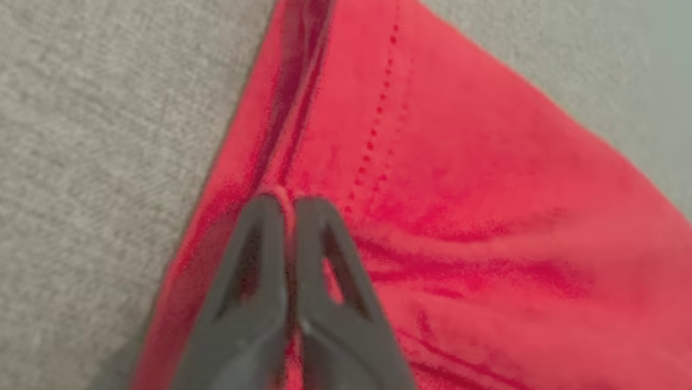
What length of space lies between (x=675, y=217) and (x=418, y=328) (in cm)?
10.0

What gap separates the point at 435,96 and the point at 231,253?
0.057 metres

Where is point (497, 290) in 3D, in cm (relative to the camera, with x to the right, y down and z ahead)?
(3.1, 2.0, 14.0)

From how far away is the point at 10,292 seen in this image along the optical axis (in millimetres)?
83

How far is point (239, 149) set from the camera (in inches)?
4.41

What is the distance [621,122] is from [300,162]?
18.1 cm

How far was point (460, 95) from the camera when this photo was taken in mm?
132

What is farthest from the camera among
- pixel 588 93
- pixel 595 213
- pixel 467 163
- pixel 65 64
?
pixel 588 93

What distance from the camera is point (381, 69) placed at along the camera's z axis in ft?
0.397

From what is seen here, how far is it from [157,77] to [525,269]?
8.7 centimetres

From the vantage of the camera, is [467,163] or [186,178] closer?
[186,178]

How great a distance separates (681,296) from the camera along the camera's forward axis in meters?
0.183

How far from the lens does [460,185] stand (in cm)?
13.4

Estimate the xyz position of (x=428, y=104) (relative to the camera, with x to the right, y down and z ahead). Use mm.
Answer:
(16, -17, 127)

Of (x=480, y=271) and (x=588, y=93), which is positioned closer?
(x=480, y=271)

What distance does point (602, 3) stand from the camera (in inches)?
10.92

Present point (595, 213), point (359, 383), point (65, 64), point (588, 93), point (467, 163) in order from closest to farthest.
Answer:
point (359, 383), point (65, 64), point (467, 163), point (595, 213), point (588, 93)

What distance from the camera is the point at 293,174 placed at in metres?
0.109

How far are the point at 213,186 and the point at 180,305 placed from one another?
20 millimetres

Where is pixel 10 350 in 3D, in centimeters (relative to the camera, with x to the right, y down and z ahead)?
(-4.3, 2.0, 8.2)

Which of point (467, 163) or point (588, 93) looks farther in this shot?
point (588, 93)

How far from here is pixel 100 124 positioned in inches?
3.80

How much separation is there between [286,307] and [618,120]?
0.660ft
